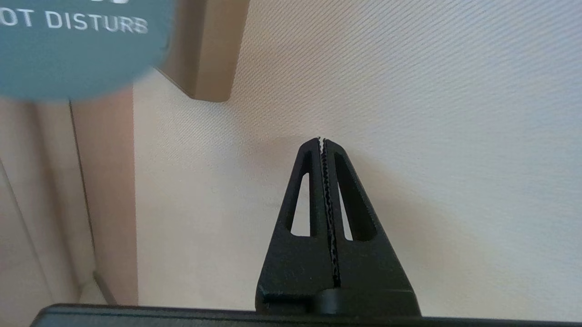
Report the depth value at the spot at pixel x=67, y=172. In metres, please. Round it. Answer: 0.56 metres
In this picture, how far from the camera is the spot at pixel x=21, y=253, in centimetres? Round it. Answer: 58 centimetres
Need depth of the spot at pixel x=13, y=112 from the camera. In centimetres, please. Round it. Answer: 43 centimetres
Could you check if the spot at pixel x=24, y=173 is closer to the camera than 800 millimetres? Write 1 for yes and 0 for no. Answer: 1
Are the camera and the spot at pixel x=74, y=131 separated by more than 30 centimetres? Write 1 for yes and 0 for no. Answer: 1
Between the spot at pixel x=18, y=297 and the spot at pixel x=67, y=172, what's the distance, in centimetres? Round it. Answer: 33 centimetres
